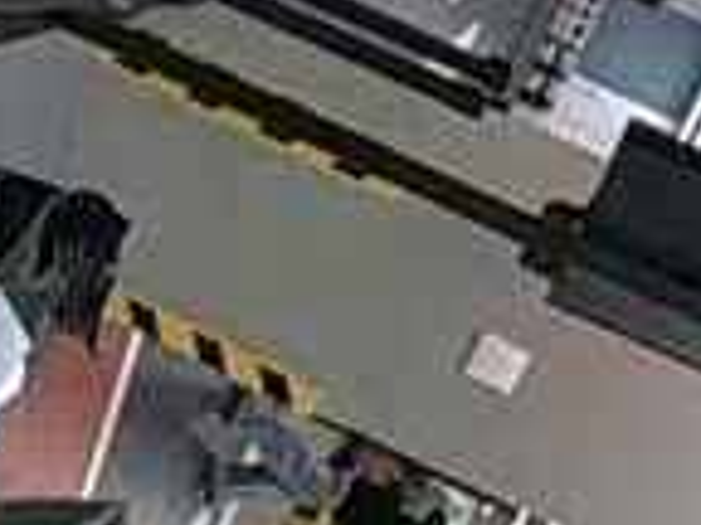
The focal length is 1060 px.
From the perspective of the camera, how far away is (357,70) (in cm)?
272.4

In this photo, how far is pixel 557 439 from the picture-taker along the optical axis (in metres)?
2.484

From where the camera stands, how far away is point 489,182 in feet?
8.161

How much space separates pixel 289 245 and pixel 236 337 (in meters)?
0.295

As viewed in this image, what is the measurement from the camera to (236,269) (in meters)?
2.595

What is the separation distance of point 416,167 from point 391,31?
1126 millimetres

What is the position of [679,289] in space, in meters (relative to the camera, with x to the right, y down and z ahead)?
(0.485, 0.039, 1.505)

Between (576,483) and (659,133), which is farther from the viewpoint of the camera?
(576,483)

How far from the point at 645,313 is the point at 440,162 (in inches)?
38.80

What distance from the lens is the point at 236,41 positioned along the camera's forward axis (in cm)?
261.8

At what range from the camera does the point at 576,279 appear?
1.596m

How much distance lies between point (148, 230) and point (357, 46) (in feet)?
2.317

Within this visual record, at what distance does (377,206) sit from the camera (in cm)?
243.1

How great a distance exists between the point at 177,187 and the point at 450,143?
660 millimetres

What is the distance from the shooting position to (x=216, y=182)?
253.5cm

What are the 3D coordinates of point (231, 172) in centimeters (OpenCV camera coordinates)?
(-26.6, -21.1, 251.3)

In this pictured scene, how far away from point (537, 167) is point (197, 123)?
2.750 ft

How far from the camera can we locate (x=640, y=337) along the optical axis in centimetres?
167.1

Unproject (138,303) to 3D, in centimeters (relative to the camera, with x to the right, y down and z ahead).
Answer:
(-51.6, 10.3, 273.5)
